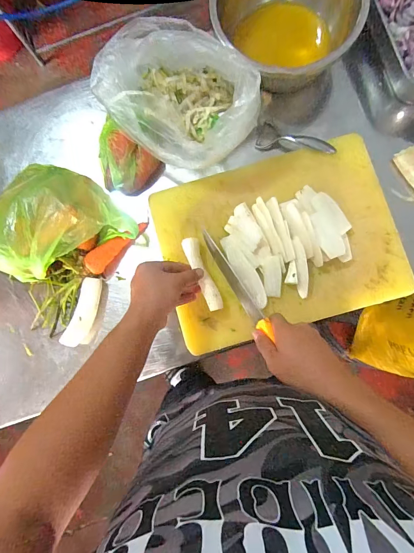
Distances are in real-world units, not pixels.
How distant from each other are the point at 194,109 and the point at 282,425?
52.5 cm

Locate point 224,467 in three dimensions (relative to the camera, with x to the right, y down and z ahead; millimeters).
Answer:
(12, 140, 236)

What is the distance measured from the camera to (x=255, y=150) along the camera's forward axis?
24.42 inches

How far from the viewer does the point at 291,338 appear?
0.449 meters

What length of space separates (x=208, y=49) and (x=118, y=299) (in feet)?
1.407

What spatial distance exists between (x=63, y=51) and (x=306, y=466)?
1.817m

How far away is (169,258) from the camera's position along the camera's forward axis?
1.899 feet

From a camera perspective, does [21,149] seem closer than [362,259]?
No

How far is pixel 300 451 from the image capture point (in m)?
0.256

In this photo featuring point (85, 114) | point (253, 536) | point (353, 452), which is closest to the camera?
point (253, 536)

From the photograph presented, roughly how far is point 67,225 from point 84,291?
0.123m

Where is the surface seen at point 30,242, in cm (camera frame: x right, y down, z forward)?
(-29.0, -5.6, 52.9)

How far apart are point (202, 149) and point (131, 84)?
0.499ft

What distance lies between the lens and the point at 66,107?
64.5cm

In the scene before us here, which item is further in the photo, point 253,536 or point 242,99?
point 242,99

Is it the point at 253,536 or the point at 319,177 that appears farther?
the point at 319,177

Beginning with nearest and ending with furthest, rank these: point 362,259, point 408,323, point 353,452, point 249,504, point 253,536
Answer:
point 253,536 → point 249,504 → point 353,452 → point 362,259 → point 408,323

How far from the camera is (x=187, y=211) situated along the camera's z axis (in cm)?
58.6

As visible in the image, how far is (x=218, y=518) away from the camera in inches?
7.34

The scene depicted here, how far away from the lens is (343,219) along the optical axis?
54.5 cm

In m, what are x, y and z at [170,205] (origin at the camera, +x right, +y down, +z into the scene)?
(-0.066, -0.128, 0.582)

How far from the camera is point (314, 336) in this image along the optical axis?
45.3 centimetres

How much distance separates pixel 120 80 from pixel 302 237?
0.380m
